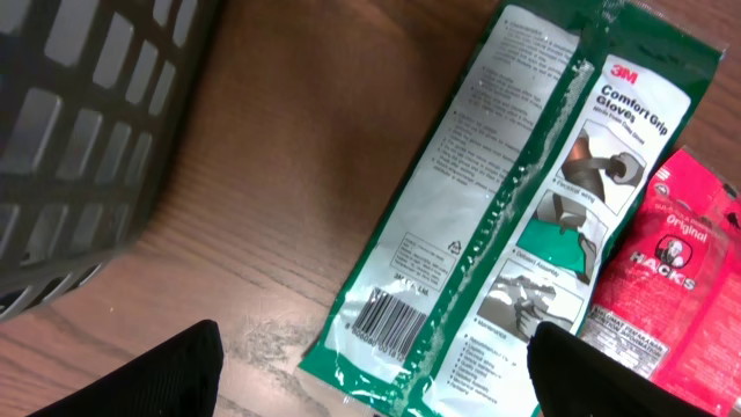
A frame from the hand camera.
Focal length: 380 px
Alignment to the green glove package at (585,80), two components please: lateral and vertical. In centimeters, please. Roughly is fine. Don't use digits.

thirteen centimetres right; four centimetres up

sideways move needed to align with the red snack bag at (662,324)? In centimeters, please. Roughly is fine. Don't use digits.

sixteen centimetres right

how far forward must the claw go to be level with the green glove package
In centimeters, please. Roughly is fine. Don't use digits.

seventeen centimetres

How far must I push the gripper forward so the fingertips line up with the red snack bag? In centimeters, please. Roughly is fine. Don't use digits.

nine centimetres

